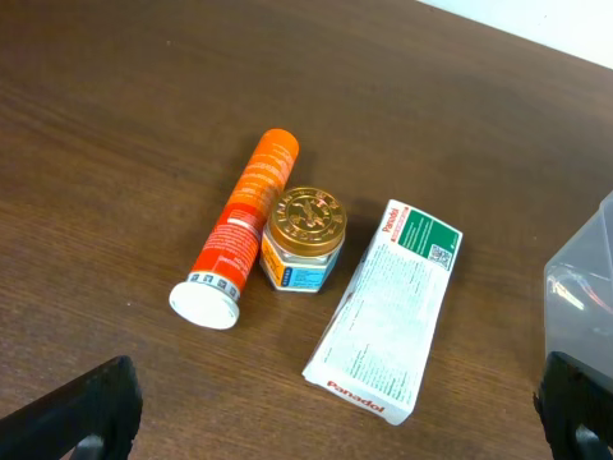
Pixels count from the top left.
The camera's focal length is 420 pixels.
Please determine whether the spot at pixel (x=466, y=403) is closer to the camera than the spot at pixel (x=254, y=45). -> yes
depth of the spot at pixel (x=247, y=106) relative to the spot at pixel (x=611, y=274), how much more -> 13.6 centimetres
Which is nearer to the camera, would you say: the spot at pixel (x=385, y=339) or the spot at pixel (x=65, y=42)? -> the spot at pixel (x=385, y=339)
